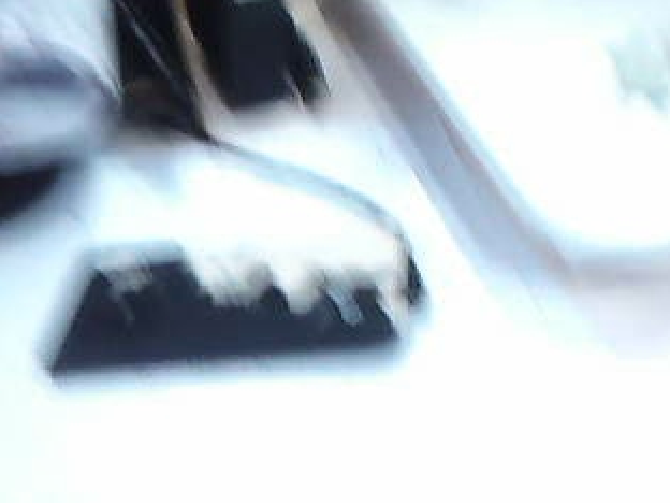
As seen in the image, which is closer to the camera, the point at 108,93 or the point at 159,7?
the point at 108,93

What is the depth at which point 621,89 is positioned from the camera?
48.5 cm

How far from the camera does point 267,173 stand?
1.839ft

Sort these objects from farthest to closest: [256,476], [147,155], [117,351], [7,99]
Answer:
[147,155] > [7,99] > [117,351] > [256,476]

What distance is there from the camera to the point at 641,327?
1.422 feet

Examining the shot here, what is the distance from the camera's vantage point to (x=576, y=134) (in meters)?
0.46

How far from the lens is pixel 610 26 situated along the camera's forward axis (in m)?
0.54

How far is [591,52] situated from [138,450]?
306mm

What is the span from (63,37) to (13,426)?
0.660 feet

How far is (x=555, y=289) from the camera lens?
458mm

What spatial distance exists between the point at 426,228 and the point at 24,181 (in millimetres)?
229

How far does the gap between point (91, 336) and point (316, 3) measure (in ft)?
1.22

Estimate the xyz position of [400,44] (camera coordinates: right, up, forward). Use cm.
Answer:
(3.9, 12.2, 56.7)

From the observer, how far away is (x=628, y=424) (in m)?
0.39

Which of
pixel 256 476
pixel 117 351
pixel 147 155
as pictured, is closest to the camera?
pixel 256 476

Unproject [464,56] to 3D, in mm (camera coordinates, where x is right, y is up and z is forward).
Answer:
(72, 107, 530)

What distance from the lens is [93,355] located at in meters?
0.44

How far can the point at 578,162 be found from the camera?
441 mm

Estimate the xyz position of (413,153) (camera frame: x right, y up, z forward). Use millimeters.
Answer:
(45, 56, 560)

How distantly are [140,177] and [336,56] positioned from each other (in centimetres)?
17.2

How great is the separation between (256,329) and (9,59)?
200 mm

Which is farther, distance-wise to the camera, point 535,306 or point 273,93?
point 273,93
